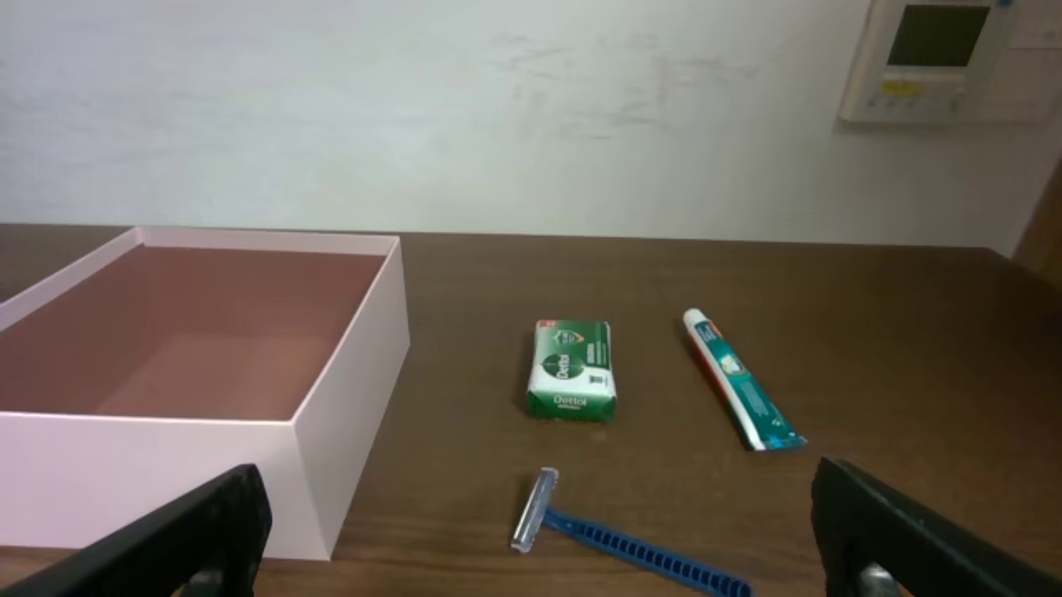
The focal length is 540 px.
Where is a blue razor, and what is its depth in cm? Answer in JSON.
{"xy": [609, 541], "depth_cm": 27.2}
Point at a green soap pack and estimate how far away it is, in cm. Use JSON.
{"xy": [573, 383], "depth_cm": 34.7}
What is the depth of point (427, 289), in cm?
50.7
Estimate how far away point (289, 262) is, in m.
0.392
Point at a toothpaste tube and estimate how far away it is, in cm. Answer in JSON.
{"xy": [769, 431], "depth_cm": 33.6}
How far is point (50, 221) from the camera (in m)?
0.631
